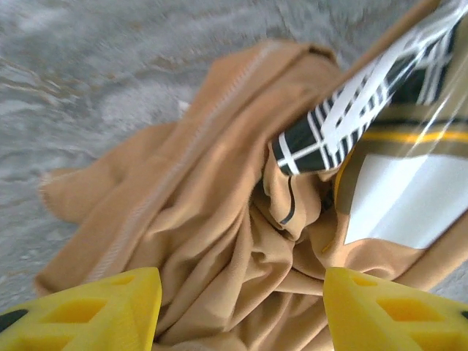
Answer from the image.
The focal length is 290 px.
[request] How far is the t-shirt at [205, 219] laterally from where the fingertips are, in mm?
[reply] 17 millimetres to the left
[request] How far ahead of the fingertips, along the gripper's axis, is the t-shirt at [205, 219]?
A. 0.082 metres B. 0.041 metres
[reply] B.
